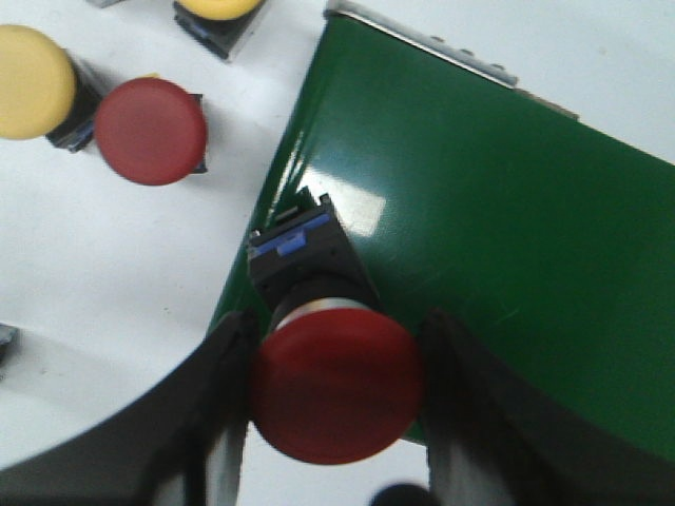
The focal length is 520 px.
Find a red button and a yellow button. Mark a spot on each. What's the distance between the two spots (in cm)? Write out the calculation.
Red button: at (151, 123), depth ≈ 18.4 cm
Yellow button: at (36, 69), depth ≈ 17.7 cm
Gap across the image ≈ 4.0 cm
Depth gap = 18.4 - 17.7 = 0.7 cm
Total distance = √(gap across the image² + depth gap²) = √(4.0² + 0.7²) = 4.1 cm
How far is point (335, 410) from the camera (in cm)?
11.0
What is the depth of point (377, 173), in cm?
20.6
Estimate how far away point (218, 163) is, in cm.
26.2
